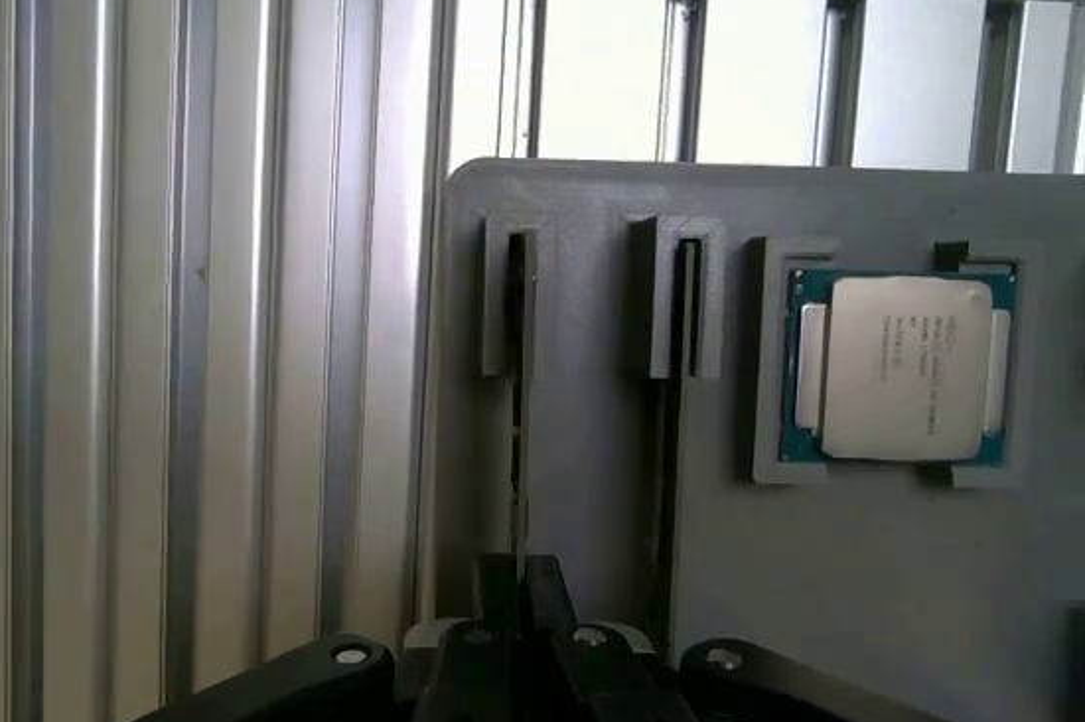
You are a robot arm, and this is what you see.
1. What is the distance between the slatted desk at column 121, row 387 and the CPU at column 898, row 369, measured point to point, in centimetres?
About 18.6 centimetres.
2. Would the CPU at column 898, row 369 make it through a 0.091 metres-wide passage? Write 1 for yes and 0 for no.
1
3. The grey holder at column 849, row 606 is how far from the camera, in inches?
About 7.5 inches.
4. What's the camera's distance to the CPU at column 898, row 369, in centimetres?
About 17.4 centimetres.
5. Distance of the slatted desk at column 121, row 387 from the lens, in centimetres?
About 19.6 centimetres.
